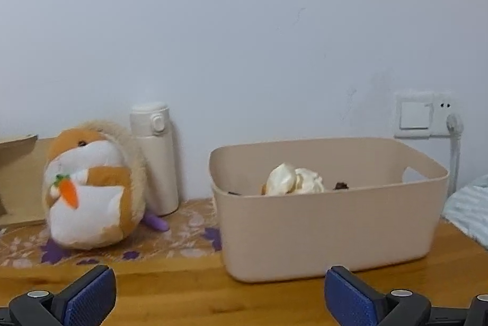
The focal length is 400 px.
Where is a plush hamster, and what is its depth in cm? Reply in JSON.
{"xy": [92, 191], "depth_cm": 49.7}
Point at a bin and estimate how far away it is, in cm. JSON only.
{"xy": [328, 233], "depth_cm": 41.8}
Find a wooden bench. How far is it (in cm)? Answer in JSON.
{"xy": [169, 324], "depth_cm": 39.4}
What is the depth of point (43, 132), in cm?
64.3
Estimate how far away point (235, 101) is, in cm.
66.1
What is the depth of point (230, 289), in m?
0.447
